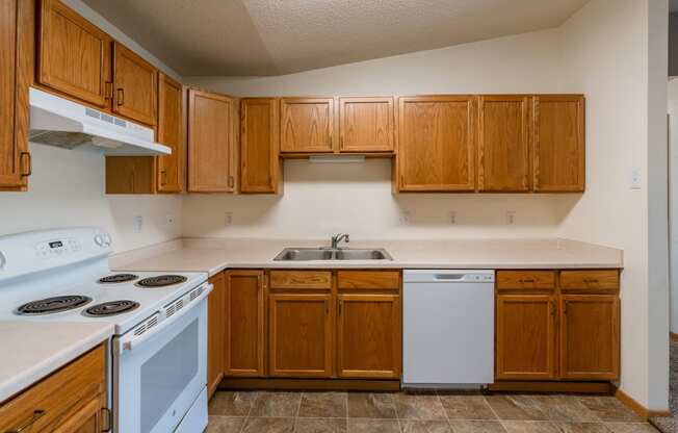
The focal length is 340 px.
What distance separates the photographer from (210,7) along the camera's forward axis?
1908 mm

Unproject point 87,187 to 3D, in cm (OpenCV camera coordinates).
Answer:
(-142, -16, 190)

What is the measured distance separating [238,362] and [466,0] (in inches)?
113

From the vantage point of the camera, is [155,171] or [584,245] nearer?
[155,171]

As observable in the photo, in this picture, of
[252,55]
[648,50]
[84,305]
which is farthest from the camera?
[252,55]

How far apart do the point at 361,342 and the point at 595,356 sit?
1.55m

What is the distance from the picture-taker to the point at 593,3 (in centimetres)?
245

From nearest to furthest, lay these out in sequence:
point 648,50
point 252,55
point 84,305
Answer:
point 84,305 < point 648,50 < point 252,55

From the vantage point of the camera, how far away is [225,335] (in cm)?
227

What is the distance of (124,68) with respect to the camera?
1.72 metres

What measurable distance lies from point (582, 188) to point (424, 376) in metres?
1.85

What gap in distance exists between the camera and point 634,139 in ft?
6.89

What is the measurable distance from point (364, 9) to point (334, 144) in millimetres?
919

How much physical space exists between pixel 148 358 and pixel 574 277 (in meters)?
2.48

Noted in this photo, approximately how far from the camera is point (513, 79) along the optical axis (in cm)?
291

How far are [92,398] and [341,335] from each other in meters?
1.47

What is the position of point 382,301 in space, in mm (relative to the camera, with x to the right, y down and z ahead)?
(290, 570, 2266)

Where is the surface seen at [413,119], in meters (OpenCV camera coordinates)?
(0.58, -0.76, 2.62)

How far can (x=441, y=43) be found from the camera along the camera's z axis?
281cm

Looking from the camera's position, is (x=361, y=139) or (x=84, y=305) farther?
(x=361, y=139)

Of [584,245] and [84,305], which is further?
[584,245]

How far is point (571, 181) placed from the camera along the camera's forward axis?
8.52 feet

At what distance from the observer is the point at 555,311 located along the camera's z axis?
2240mm
